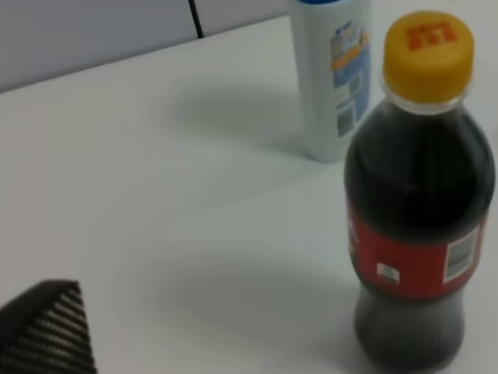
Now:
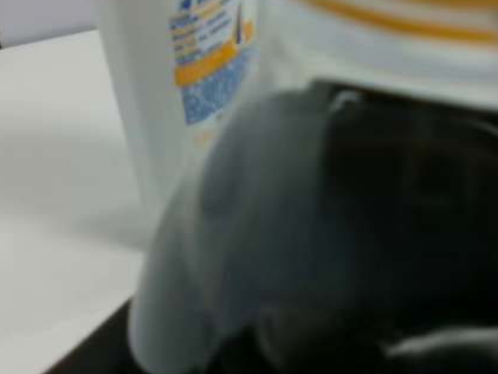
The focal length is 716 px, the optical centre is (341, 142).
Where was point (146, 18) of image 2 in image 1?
[319, 39]
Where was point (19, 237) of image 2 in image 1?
[236, 149]
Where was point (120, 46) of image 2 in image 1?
[304, 51]
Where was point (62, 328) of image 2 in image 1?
[266, 195]
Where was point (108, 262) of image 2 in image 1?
[286, 162]
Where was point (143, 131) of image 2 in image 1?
[312, 92]
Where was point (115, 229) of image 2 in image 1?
[287, 144]
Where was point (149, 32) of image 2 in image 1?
[320, 45]
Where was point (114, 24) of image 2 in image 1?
[303, 41]
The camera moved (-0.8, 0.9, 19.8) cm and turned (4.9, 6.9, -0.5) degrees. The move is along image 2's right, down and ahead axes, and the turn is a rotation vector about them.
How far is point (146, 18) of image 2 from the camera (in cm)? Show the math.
In image 1: (319, 39)
Lens distortion: small
Corrected for the turn = (319, 39) rotated by (-4.9, -6.9, 0.5) degrees = (233, 100)
Shift in x = 233 - 146 = 87 px
Pixels from centre = 233 - 341 = -108 px
Depth = (focal length * move right - pixels from centre * move ahead) / shift = (716 * (-0.8) - (-108) * 19.8) / 87 = (-572.8 - (-2138.4)) / 87 = 1565.6 / 87 = 18.0 cm
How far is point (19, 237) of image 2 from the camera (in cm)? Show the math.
In image 1: (236, 149)
Lens distortion: small
Corrected for the turn = (236, 149) rotated by (-4.9, -6.9, 0.5) degrees = (145, 210)
Shift in x = 145 - 19 = 126 px
Pixels from centre = 145 - 341 = -196 px
Depth = (focal length * move right - pixels from centre * move ahead) / shift = (716 * (-0.8) - (-196) * 19.8) / 126 = (-572.8 - (-3880.8)) / 126 = 3308 / 126 = 26.3 cm
